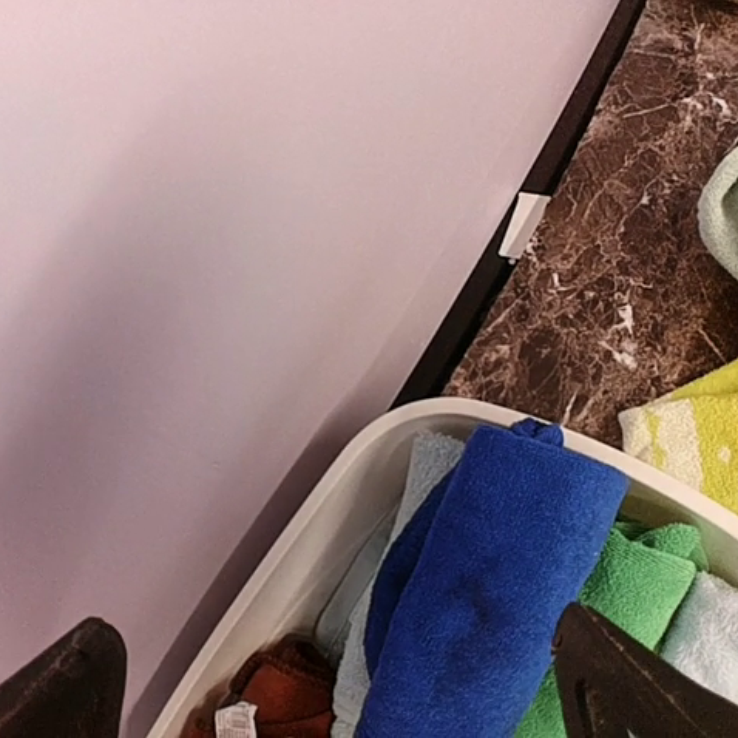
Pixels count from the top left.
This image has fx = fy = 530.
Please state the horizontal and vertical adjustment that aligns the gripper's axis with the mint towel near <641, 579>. 11.9 cm right, 5.7 cm down
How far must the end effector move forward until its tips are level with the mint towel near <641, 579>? 6.0 cm
